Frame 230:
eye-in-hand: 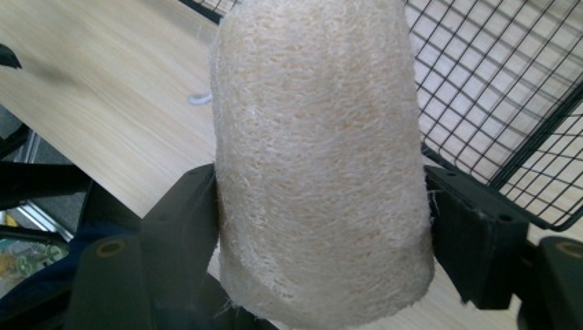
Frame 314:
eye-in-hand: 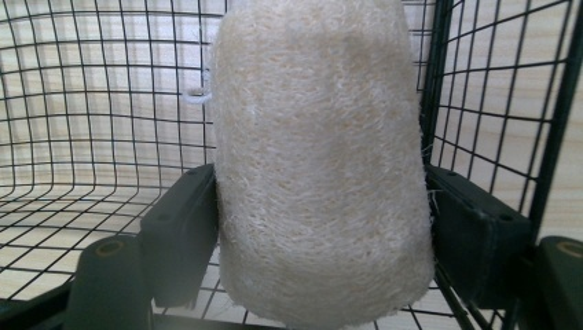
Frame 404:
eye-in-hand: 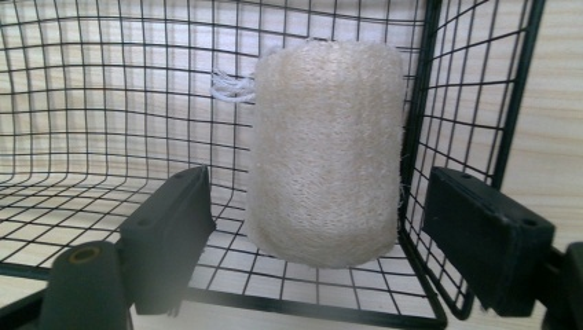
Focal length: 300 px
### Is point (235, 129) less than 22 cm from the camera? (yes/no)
Yes.

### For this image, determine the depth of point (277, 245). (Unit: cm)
Around 11.2 cm.

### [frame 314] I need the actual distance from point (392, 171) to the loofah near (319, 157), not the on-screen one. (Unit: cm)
Estimated: 1.9 cm.

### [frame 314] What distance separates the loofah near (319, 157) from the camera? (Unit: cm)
Roughly 6.9 cm from the viewpoint.

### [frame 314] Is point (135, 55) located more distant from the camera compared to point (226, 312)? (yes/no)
No.

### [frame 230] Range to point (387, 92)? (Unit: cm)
Approximately 7.1 cm.

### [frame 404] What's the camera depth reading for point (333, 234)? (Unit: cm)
Approximately 10.4 cm.

